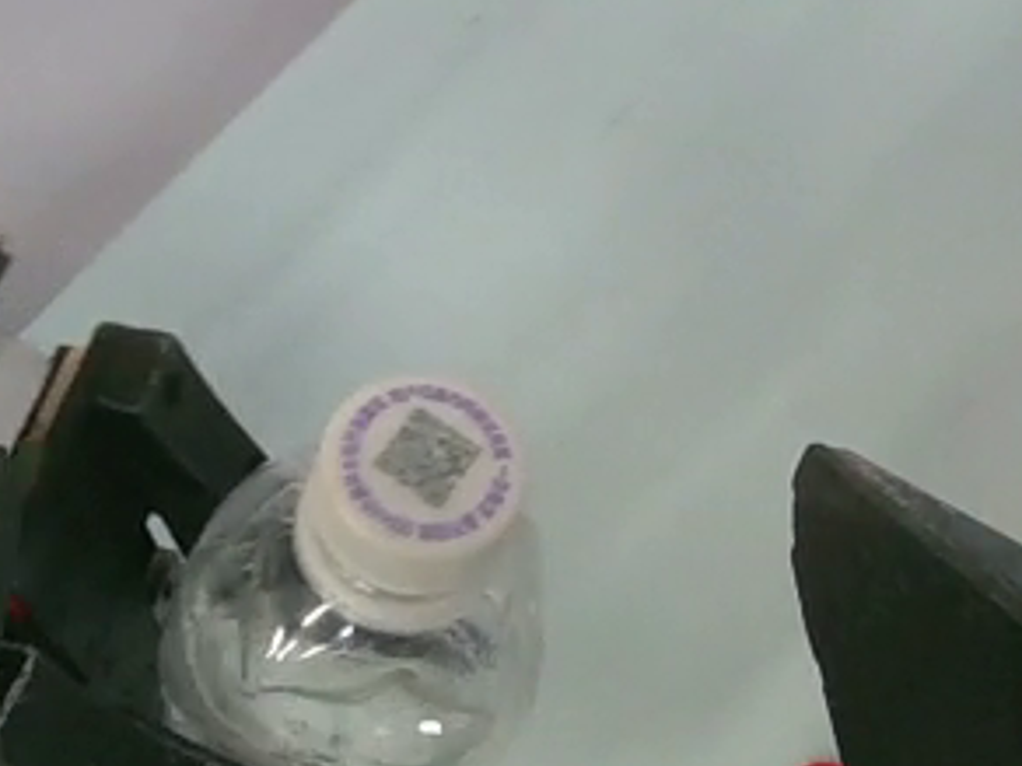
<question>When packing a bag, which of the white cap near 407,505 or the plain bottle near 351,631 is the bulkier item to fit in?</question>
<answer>the plain bottle</answer>
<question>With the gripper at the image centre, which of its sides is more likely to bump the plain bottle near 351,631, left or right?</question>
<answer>left</answer>
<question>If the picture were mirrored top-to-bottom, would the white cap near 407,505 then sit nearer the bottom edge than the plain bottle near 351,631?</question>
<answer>yes</answer>
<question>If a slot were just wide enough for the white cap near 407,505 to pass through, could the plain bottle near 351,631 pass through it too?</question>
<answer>no</answer>
